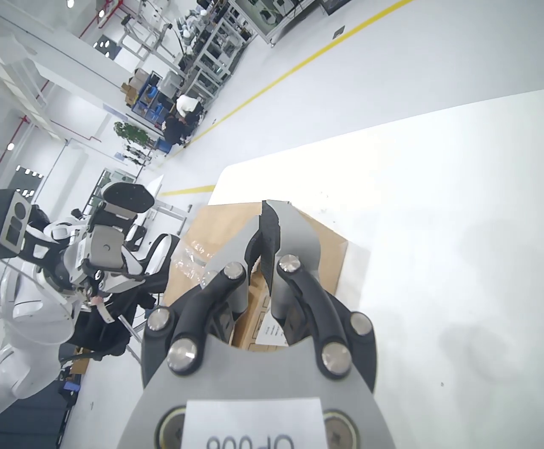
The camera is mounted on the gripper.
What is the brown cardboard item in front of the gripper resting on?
It's resting on the white tabletop.
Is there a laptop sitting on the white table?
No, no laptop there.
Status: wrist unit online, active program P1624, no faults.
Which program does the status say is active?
The active program is P1624.
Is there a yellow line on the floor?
Yes, there is.
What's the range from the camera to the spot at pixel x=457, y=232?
0.247 meters, roughly.
